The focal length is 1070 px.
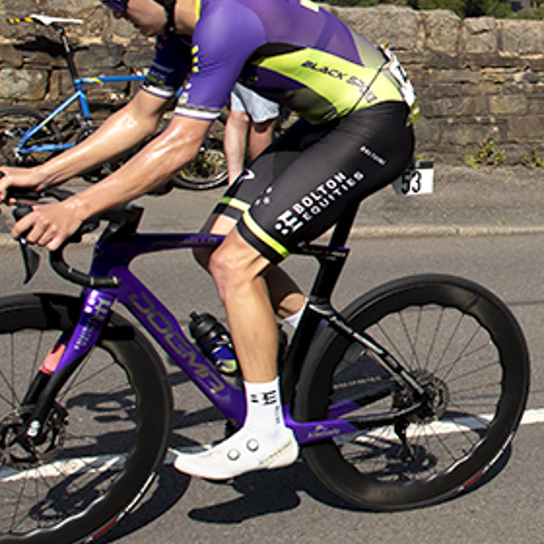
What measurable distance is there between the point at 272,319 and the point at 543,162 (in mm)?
7590

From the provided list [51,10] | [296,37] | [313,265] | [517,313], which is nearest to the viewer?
[296,37]

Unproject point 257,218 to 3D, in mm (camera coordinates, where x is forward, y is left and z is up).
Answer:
(3525, 45, 176)

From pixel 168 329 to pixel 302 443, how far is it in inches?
23.8

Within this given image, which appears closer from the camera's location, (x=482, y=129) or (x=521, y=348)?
(x=521, y=348)

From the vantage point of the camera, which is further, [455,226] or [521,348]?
[455,226]

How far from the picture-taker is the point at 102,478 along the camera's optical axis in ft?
12.7

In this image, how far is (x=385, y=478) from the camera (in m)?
4.09

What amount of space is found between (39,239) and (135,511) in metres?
1.15

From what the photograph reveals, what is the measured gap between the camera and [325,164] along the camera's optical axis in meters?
3.58

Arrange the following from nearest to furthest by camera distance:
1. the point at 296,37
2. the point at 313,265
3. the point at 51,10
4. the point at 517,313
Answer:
the point at 296,37 < the point at 517,313 < the point at 313,265 < the point at 51,10

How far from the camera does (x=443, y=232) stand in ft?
27.5

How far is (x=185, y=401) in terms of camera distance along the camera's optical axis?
484cm

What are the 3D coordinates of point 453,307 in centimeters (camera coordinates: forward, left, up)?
(386, -65, -13)

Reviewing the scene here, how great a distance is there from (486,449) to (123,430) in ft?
4.40

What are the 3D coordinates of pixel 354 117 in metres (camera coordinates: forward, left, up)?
(3.64, -0.28, 0.53)

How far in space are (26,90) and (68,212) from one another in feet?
20.7

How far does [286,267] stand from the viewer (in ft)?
23.9

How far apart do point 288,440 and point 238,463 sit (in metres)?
0.18

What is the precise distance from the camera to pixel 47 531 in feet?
11.9

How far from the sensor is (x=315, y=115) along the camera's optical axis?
3.69 meters

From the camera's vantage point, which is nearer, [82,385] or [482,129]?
[82,385]

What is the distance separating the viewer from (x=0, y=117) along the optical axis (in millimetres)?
9071
